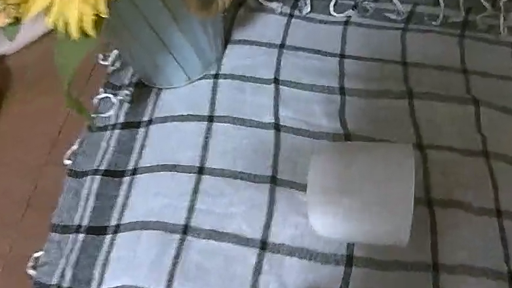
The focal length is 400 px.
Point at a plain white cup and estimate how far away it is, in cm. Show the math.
Position in the image: (360, 185)
Endpoints: (307, 191), (413, 195)
Size in the image = √((413 - 307)² + (195 - 191)²) = 106 px
Actual size ≈ 6.4 cm
Distance = focal length × actual size / size in the image = 400 × 6.4 / 106 = 24.2 cm
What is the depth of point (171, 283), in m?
0.278
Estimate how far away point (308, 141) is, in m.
0.327
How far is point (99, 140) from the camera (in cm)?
35.5
